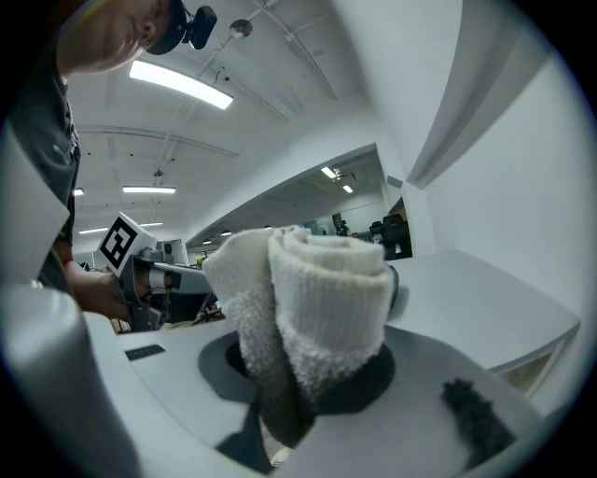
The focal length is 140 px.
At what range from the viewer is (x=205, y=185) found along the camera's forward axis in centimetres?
400.2

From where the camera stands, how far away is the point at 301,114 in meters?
2.01

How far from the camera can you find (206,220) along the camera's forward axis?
4236 mm

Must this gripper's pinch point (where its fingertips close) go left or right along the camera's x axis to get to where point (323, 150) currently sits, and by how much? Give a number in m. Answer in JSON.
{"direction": "right", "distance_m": 0.360}

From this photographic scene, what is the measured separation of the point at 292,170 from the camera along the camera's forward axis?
228.1 cm

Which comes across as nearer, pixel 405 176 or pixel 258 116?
pixel 405 176

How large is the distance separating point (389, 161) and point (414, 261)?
1.31 metres

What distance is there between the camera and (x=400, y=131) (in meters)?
0.91

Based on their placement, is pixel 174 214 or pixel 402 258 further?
pixel 174 214

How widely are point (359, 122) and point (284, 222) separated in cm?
483.2

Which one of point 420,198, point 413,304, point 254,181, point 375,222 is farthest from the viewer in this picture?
point 375,222

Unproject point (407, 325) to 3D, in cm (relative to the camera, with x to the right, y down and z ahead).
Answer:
(31.7, 25.1, 32.0)

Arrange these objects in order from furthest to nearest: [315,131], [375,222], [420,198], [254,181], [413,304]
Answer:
[375,222] > [254,181] > [315,131] > [420,198] > [413,304]

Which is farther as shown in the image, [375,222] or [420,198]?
[375,222]

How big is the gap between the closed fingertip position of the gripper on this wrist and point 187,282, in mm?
144

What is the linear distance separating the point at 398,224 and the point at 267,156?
9.071 feet

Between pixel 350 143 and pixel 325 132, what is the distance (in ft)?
1.59

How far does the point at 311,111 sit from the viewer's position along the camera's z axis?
191.4 centimetres

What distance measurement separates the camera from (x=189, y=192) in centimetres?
429.9

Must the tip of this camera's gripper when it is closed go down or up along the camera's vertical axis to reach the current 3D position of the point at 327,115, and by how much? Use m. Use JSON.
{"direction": "up", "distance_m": 2.082}

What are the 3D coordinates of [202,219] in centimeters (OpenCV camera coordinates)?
(-349.5, -75.9, 441.1)

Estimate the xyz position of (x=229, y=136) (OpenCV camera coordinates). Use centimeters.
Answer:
(-149.6, -218.4, 235.4)

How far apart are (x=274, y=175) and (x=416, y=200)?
2310mm

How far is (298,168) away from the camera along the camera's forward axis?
2.22 m

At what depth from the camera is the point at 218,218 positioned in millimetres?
3751

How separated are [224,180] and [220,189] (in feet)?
0.95

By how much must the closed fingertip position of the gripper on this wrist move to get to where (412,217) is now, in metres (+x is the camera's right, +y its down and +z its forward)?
(1.310, -0.321, 1.260)
